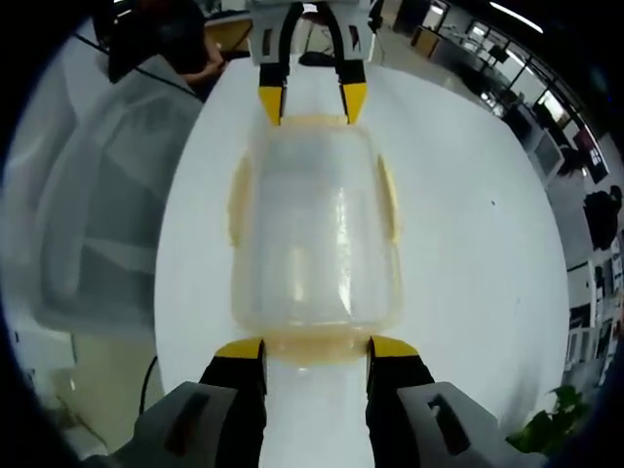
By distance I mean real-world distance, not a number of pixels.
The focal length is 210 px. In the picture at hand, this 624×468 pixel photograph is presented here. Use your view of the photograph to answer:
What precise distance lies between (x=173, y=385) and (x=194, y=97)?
0.49 meters

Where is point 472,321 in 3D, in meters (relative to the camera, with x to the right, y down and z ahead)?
(0.238, 0.123, 0.227)

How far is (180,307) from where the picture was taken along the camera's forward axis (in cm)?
19.6

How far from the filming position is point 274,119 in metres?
0.16

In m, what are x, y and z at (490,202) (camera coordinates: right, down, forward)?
(0.371, -0.079, 0.312)

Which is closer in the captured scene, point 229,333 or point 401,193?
point 229,333

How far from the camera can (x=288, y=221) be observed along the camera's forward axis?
0.716 ft

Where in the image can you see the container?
[314,234]

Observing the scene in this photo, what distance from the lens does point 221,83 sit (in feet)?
1.12

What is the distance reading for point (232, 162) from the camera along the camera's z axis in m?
0.27

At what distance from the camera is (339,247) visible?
0.21 metres

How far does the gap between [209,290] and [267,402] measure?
0.14 m

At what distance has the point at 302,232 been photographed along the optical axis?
0.21m

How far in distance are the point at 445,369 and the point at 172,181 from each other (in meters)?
0.48

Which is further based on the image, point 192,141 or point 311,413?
point 192,141

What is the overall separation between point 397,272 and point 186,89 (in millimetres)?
491

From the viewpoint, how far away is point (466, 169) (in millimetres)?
330

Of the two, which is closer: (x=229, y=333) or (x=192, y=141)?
(x=229, y=333)
